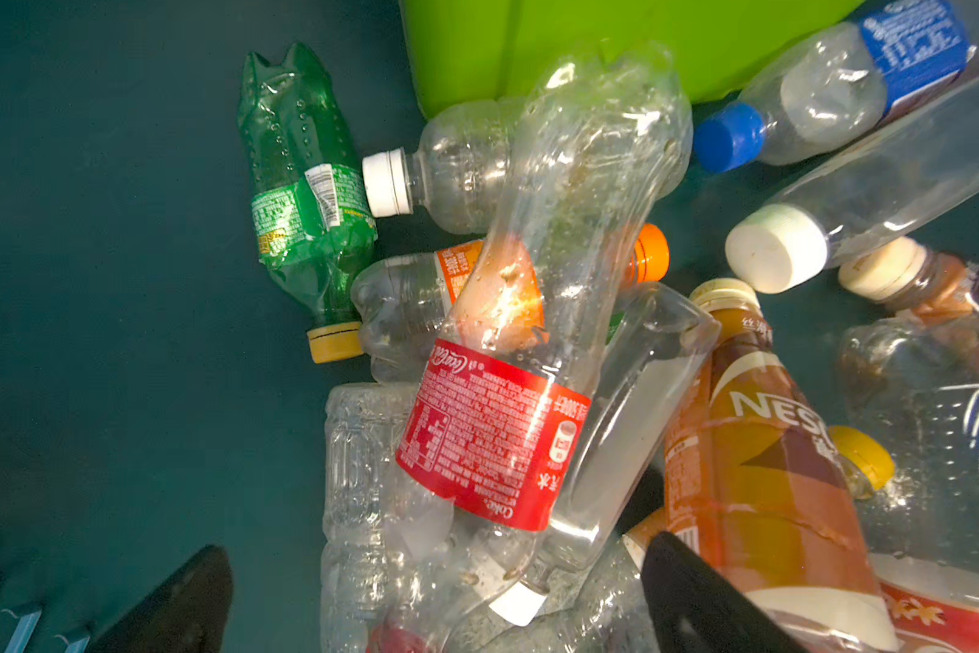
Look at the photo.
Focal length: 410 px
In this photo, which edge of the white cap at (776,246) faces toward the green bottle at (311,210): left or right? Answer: left
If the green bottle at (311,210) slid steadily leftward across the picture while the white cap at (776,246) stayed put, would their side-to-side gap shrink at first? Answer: no
